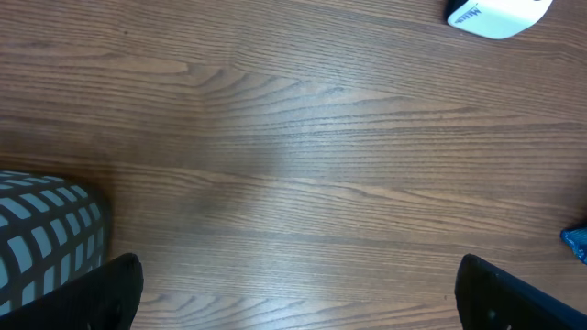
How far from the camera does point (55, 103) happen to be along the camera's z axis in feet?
1.08

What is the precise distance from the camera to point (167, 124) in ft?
1.14

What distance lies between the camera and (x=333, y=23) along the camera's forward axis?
35.9cm

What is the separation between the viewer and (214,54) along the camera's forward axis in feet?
1.13

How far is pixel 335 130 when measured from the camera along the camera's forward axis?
1.232 feet

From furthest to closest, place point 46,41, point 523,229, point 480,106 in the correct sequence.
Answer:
point 523,229, point 480,106, point 46,41

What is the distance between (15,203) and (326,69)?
319mm

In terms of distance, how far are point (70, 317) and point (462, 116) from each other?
44.1cm

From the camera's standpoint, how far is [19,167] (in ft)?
1.09

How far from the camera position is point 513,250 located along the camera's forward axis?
0.43m

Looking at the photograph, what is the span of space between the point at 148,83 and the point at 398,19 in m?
0.31

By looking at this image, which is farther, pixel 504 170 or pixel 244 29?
pixel 504 170

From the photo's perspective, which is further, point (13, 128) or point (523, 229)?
point (523, 229)

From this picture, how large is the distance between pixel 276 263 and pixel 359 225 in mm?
119

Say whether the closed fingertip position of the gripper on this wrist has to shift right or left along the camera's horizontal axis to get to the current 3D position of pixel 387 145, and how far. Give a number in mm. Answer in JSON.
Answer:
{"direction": "right", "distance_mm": 121}

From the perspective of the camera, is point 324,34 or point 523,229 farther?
point 523,229

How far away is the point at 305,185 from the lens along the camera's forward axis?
0.38 meters

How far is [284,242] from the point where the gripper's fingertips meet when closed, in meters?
0.30

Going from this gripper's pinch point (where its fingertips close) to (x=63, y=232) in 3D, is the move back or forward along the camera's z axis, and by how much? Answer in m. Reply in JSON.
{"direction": "forward", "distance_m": 0.143}

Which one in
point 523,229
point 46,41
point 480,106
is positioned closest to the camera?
point 46,41

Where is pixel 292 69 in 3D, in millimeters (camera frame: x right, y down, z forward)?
(-4, -117, 359)

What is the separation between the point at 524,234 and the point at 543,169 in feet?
0.32

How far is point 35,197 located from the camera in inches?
9.32

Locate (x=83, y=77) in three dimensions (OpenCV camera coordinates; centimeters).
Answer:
(-23.8, -9.9, 32.9)

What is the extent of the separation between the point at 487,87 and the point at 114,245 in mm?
520

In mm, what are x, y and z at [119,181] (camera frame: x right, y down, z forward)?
(-207, 19, 349)

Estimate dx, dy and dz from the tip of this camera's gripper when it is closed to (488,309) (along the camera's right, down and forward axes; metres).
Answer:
(0.049, 0.002, -0.023)
